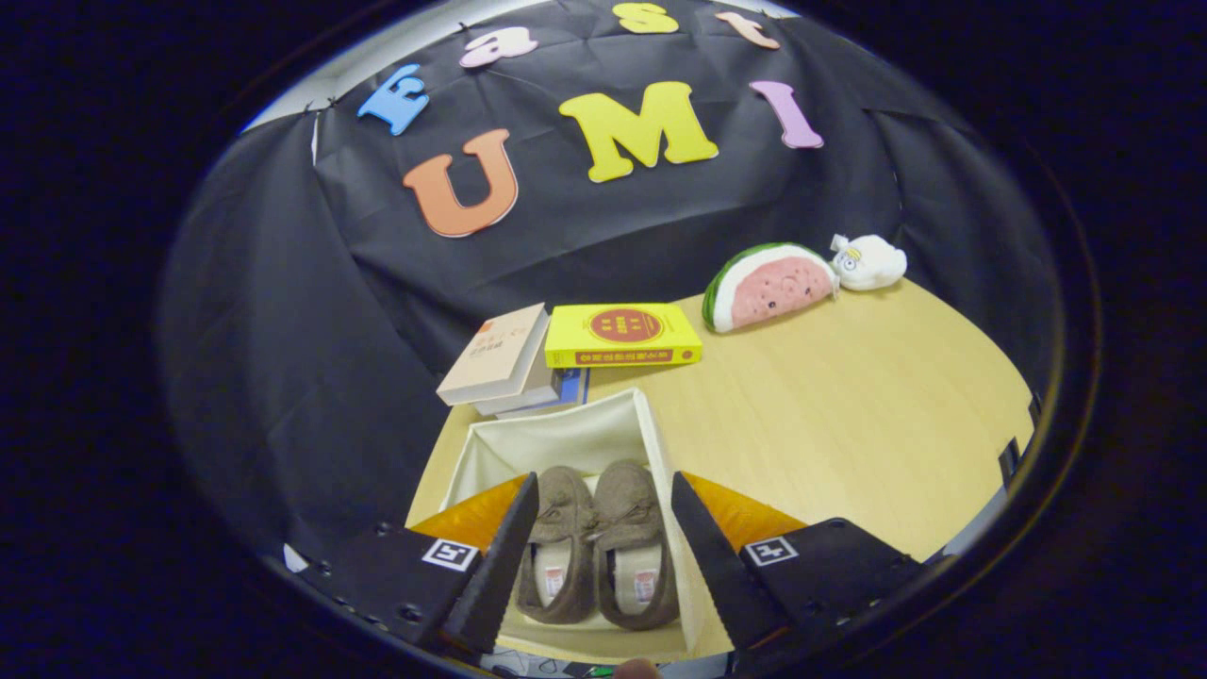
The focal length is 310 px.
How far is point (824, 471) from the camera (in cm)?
25.0
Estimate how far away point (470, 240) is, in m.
0.720
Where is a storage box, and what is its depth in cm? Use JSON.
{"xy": [597, 435], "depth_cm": 29.1}
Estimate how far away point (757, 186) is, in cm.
65.4
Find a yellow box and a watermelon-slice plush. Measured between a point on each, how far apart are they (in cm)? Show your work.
Yellow box: at (605, 336), depth ≈ 49.9 cm
Watermelon-slice plush: at (777, 276), depth ≈ 49.6 cm
Offset in the image plane ≈ 34.5 cm
Depth offset = 49.9 - 49.6 = 0.3 cm
Distance = √(offset in the image plane² + depth offset²) = √(34.5² + 0.3²) = 34.5 cm
